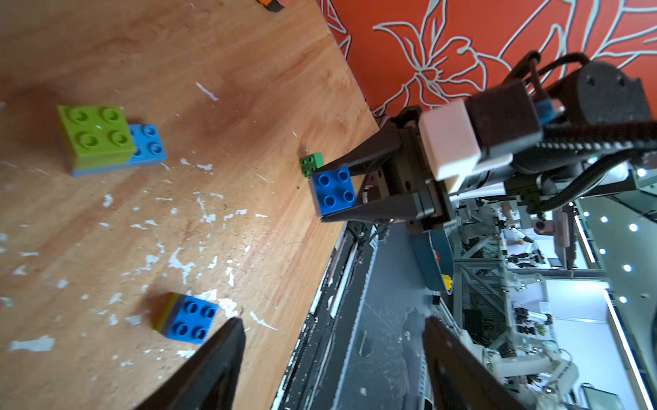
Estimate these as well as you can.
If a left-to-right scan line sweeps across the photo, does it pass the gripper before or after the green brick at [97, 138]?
after
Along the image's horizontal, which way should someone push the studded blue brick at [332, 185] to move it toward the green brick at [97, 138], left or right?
left
